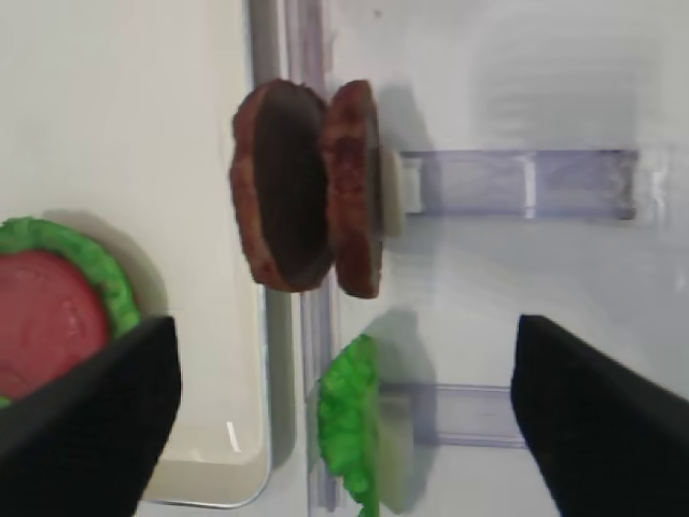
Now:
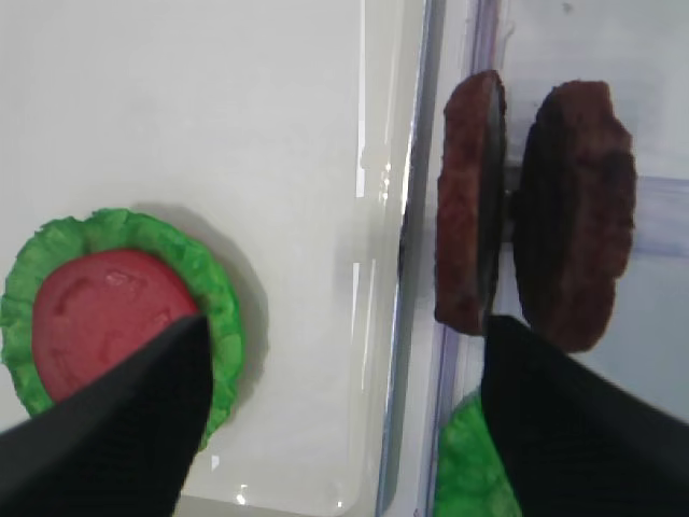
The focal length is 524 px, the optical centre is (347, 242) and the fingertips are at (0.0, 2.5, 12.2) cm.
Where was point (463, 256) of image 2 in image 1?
[251, 228]
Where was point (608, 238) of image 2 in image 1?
[347, 203]
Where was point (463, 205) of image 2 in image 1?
[243, 188]
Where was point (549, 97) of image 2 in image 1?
[335, 96]
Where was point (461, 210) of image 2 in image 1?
[243, 192]
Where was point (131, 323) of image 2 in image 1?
[42, 312]
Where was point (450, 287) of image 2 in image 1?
[251, 253]
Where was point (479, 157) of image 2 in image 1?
[251, 150]
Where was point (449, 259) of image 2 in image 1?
[245, 232]
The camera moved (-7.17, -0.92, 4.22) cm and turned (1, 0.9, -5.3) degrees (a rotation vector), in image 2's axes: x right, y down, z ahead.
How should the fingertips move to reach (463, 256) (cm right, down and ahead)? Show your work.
In image 1: (251, 228)
Lens distortion: small
Corrected for the turn = (251, 228) rotated by (-1, -0.9, 5.3) degrees = (244, 228)
Shift in x = 244 - 463 = -219 px
Pixels from centre = 244 - 347 = -103 px
Depth = (focal length · move right - pixels from centre · move ahead) / shift = (524 · (-7.17) - (-103) · 4.22) / (-219) = (-3757.08 - (-434.66)) / (-219) = -3322.42 / (-219) = 15.2 cm
Right of the camera = (x - centre x) · depth / focal length = (463 - 347) · 15.2 / 524 = 3.4 cm
Down from the camera = (y - centre y) · depth / focal length = (256 - 242) · 15.2 / 524 = 0.4 cm
Offset = (right, down, depth) - fingertips = (3.4, 0.4, 15.2) - (0.0, 2.5, 12.2) = (3.4, -2.1, 3.0) cm
Would the fingertips close on that exact spot? no
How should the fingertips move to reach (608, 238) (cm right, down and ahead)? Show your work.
In image 1: (347, 203)
Lens distortion: small
Corrected for the turn = (347, 203) rotated by (-1, -0.9, 5.3) degrees = (342, 212)
Shift in x = 342 - 608 = -266 px
Pixels from centre = 342 - 347 = -5 px
Depth = (focal length · move right - pixels from centre · move ahead) / shift = (524 · (-7.17) - (-5) · 4.22) / (-266) = (-3757.08 - (-21.1)) / (-266) = -3735.98 / (-266) = 14.0 cm
Right of the camera = (x - centre x) · depth / focal length = (608 - 347) · 14.0 / 524 = 7.0 cm
Down from the camera = (y - centre y) · depth / focal length = (238 - 242) · 14.0 / 524 = -0.1 cm
Offset = (right, down, depth) - fingertips = (7.0, -0.1, 14.0) - (0.0, 2.5, 12.2) = (7.0, -2.6, 1.8) cm
Would the fingertips close on that exact spot? no
